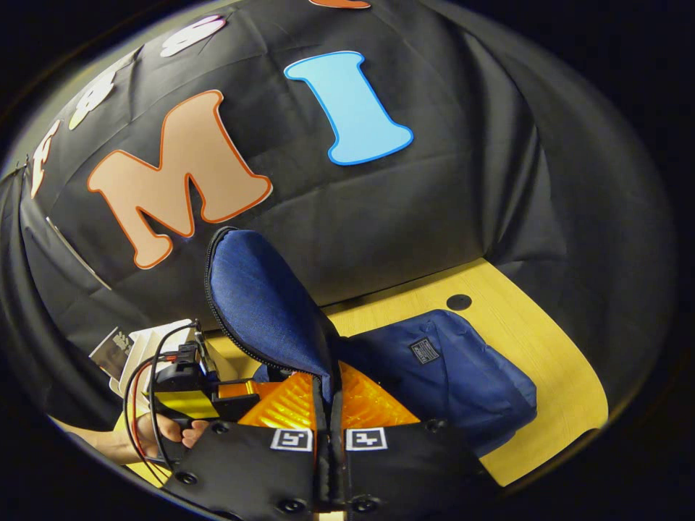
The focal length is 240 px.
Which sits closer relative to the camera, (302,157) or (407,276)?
(302,157)

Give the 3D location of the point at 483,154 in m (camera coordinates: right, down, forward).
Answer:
(0.332, -0.297, 0.454)

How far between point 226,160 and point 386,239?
39.8 centimetres

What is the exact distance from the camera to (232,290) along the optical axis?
0.121 metres

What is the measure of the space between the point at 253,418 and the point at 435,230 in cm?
57.5

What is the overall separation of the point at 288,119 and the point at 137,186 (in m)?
0.352

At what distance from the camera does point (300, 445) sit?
5.6cm

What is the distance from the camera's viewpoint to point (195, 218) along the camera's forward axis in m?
0.417

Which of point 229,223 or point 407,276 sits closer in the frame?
point 229,223

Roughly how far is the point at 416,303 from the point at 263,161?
0.484m

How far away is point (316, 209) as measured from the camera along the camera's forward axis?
0.483 meters

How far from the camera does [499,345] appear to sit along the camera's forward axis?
0.351 meters

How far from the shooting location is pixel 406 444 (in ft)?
0.186

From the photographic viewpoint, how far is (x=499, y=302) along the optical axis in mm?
445

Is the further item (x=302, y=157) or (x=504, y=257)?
(x=504, y=257)

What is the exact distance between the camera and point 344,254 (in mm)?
550

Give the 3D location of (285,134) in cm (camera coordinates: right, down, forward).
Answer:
(-11.1, -28.1, 39.3)

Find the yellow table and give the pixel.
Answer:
(541, 369)
